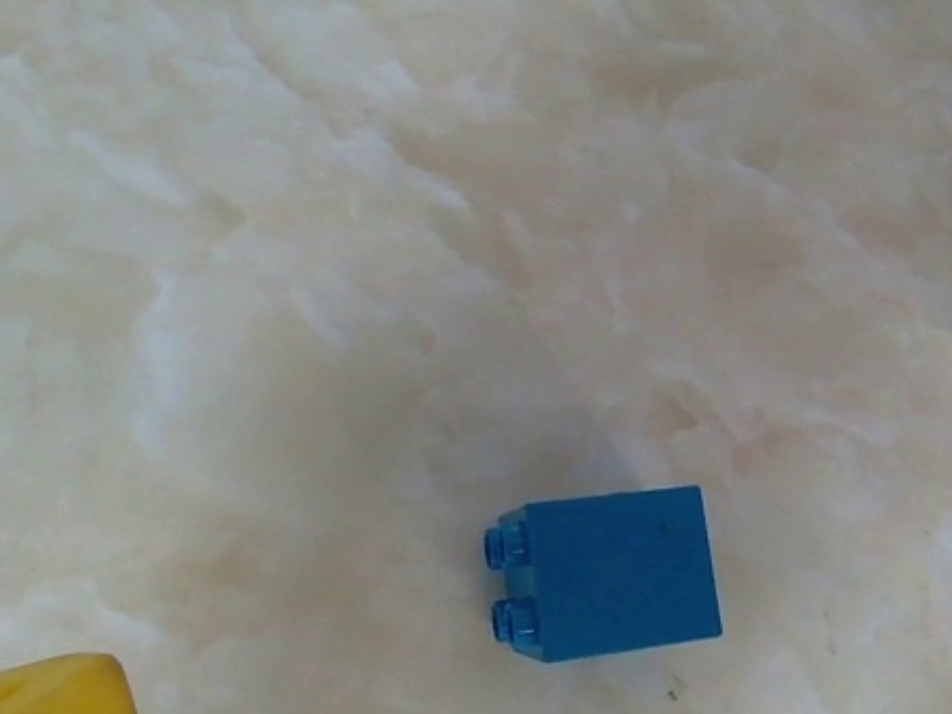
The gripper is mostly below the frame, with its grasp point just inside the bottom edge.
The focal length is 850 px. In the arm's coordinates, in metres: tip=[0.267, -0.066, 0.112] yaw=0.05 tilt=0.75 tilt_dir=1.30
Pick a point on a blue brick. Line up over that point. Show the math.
Blue brick: at (610, 575)
Going straight down, the gripper lands at: (423, 657)
Offset right in the picture ≈ 0.032 m
Offset up in the picture ≈ 0.016 m
Picture right, in the arm's axes = (cos(yaw), sin(yaw)) = (cos(0.05), sin(0.05)) = (0.999, 0.050)
Picture up, in the arm's axes = (-sin(yaw), cos(yaw)) = (-0.050, 0.999)
Move = offset right × picture right + offset up × picture up = 0.032 × (0.999, 0.050) + 0.016 × (-0.050, 0.999) = (0.031, 0.018) m
New position = tip + move = (0.267, -0.066) + (0.031, 0.018) = (0.298, -0.048) m
Length of the move = √(0.031² + 0.018²) = 0.036 m
Lined up before the move (within 0.02 m)? 0.036 ≥ 0.02, so no
